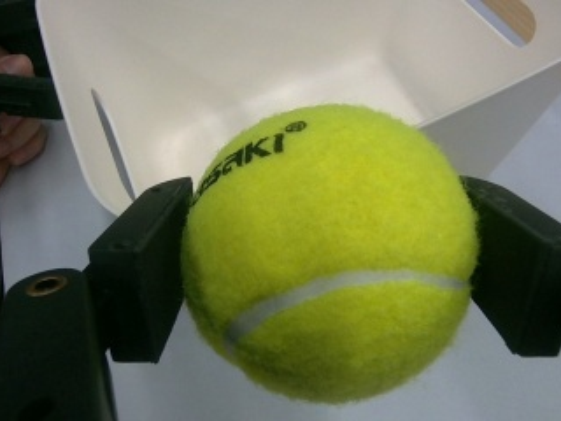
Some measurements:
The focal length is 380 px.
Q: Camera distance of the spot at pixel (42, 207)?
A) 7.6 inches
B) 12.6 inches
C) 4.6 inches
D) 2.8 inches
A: B
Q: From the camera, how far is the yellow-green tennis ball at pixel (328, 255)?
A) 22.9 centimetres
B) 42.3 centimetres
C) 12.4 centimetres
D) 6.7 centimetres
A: D
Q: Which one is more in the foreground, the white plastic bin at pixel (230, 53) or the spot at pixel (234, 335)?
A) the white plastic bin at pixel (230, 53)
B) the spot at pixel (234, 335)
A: B
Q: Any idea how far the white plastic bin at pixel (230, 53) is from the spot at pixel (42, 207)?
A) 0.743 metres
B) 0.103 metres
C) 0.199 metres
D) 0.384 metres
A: C
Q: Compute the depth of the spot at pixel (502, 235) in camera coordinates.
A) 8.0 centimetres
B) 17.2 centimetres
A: A
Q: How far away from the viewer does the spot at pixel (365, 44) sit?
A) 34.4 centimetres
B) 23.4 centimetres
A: A
